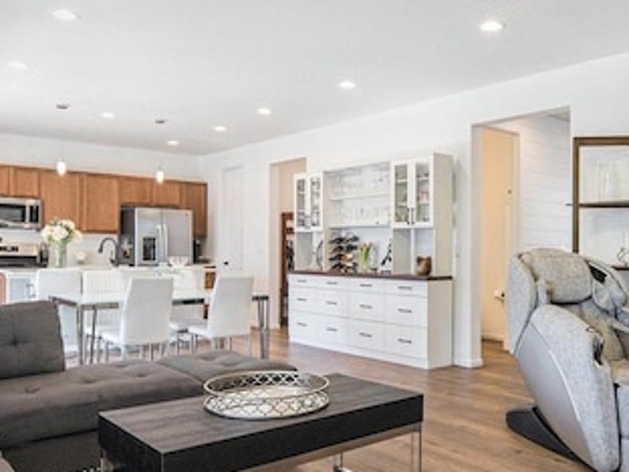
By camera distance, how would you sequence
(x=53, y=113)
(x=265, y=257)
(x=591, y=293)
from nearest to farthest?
1. (x=591, y=293)
2. (x=53, y=113)
3. (x=265, y=257)

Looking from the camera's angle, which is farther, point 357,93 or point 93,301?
point 357,93

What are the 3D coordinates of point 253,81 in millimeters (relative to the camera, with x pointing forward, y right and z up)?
(5441, -523, 1356)

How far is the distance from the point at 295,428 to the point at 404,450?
1378 mm

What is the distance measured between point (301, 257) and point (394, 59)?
3.18 m

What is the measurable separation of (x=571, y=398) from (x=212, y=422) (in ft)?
5.92

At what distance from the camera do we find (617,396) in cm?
277

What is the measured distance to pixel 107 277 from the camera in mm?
5794

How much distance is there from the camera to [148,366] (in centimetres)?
331

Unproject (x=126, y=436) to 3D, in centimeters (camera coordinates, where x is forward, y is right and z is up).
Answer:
(203, -61, -67)

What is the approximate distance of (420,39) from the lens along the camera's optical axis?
4.24 m

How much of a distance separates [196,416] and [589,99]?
3.95 meters

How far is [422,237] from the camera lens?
6.03 metres

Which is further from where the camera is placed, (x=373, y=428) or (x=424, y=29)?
(x=424, y=29)

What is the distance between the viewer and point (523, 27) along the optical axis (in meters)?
3.93

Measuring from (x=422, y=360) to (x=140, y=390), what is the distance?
3.25m

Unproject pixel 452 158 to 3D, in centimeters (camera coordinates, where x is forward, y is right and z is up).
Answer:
(573, 134, 74)

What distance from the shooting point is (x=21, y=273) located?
607 centimetres

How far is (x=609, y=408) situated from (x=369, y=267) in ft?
12.8

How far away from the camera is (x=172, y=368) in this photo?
3256 mm

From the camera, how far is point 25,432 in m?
2.56

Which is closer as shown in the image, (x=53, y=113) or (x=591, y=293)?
(x=591, y=293)

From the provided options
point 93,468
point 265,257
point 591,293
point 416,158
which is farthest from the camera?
point 265,257
